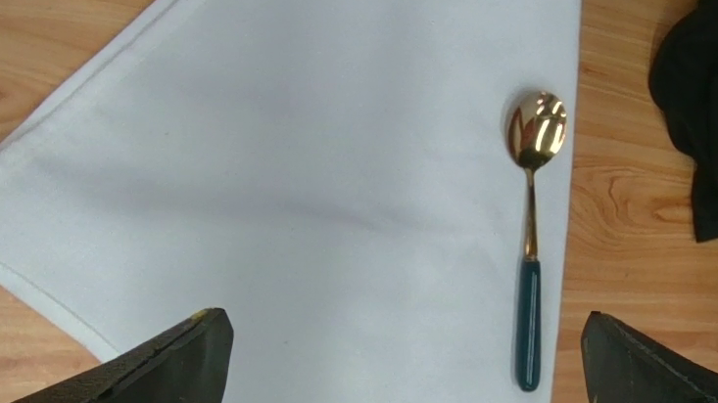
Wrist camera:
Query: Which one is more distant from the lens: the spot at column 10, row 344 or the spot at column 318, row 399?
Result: spot at column 318, row 399
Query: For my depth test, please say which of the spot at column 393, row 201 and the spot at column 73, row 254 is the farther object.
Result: spot at column 393, row 201
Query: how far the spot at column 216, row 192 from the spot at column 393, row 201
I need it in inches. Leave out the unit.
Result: 3.8
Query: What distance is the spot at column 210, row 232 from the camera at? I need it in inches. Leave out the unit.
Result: 13.1
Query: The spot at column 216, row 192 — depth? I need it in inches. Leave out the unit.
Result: 13.1
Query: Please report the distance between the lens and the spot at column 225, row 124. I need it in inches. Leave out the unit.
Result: 13.1
